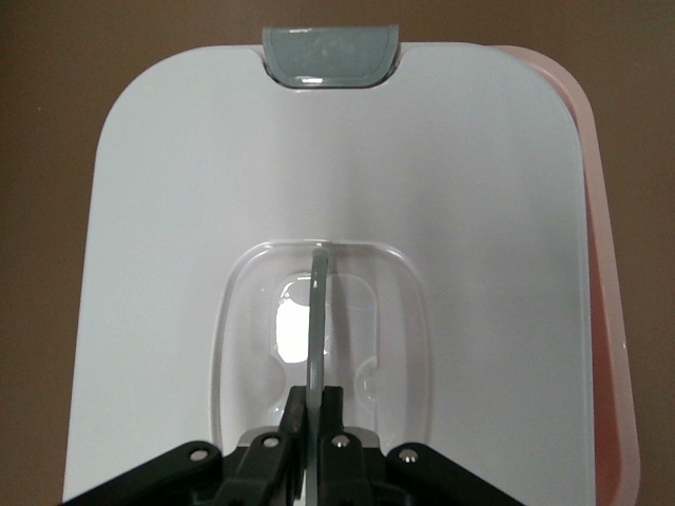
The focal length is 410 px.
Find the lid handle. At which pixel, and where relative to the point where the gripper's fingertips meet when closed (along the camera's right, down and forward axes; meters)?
[315,317], offset (0.001, -0.039, -0.005)

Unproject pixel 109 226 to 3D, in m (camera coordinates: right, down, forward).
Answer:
(-0.101, -0.014, 0.177)

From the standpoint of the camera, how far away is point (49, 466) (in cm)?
36.2

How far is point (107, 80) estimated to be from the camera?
1.355 ft

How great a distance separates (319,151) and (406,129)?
0.04 m

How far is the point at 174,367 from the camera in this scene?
0.17 meters

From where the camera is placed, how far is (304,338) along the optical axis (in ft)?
0.61

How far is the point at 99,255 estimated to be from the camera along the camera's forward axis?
175 mm

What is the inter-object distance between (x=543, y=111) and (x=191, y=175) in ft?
0.53

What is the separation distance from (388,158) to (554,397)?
4.85 inches

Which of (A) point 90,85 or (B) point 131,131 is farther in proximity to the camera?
(A) point 90,85

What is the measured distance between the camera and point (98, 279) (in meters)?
0.17

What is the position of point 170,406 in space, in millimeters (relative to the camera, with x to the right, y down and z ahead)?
(-71, 62, 170)

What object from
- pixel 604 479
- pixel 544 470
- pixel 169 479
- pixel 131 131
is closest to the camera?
pixel 169 479

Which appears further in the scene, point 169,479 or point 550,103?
point 550,103

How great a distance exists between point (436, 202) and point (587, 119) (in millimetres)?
191

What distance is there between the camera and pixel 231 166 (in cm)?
18.8

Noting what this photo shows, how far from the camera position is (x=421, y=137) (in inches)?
7.27
